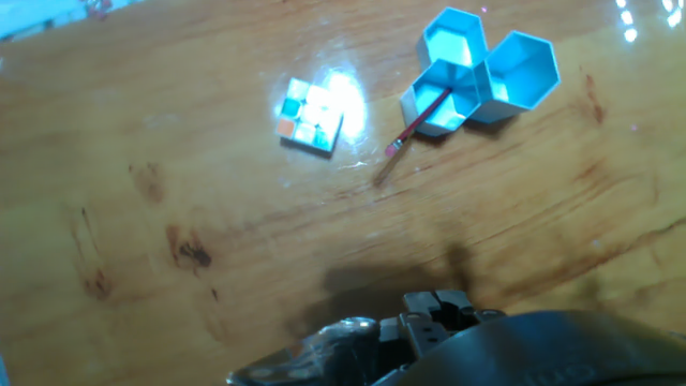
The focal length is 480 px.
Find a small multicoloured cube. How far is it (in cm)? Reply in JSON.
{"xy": [311, 117], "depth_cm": 44.7}
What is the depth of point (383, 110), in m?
0.505
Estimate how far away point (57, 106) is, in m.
0.494
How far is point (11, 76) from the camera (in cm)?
49.1
